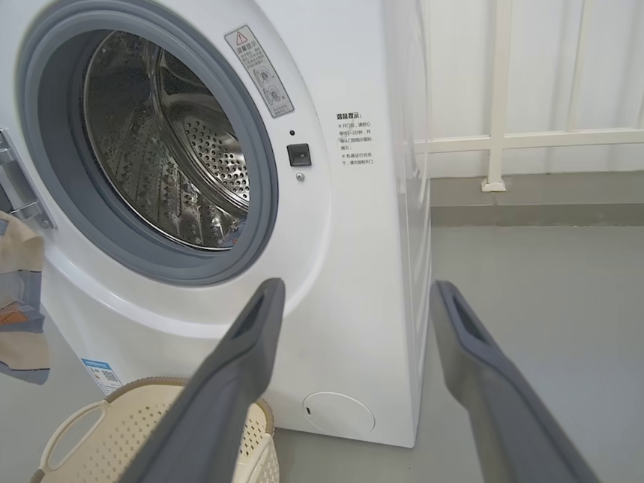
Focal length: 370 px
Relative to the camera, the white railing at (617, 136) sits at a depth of 96.1 cm.
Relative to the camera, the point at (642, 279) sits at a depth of 75.6 cm.
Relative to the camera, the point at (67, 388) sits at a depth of 79.0 cm.
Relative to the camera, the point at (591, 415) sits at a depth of 52.9 cm.
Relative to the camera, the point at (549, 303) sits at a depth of 75.0 cm.
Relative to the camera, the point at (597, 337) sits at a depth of 65.2 cm.
